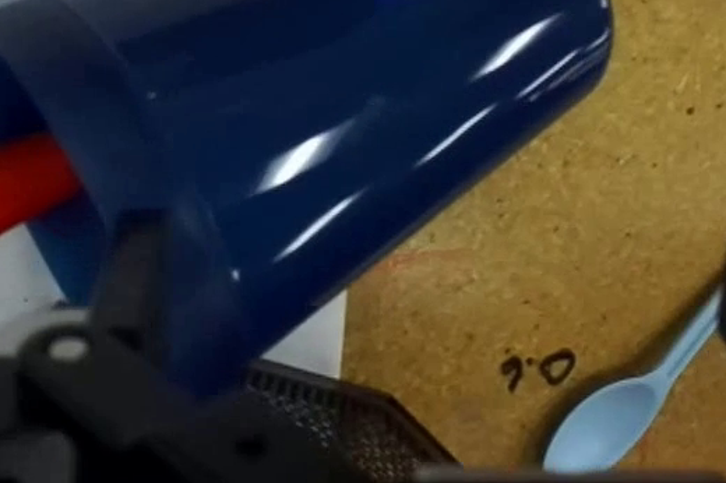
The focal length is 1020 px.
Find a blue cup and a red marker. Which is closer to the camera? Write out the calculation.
Blue cup: pixel (320, 73), depth ≈ 17.8 cm
Red marker: pixel (11, 183), depth ≈ 19.9 cm
Comparison: 17.8 < 19.9
Answer: blue cup
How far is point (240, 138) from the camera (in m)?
0.17
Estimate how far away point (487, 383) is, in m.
0.32
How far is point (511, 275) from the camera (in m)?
0.31
